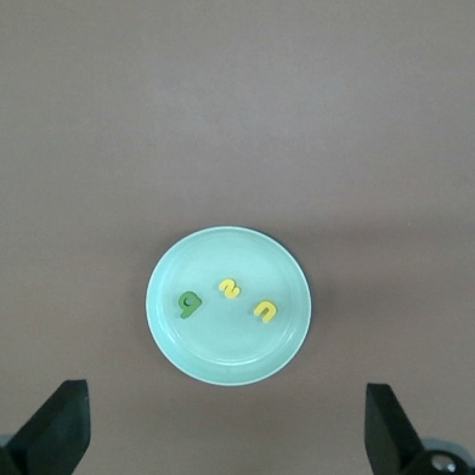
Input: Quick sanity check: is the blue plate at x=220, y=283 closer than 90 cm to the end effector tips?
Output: Yes
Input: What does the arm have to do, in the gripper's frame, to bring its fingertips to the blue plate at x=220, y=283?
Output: Left by 3.8 cm, down by 6.2 cm, forward by 41.4 cm
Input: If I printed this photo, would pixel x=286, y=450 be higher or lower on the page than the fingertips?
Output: Lower
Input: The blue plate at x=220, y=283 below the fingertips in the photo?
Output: No
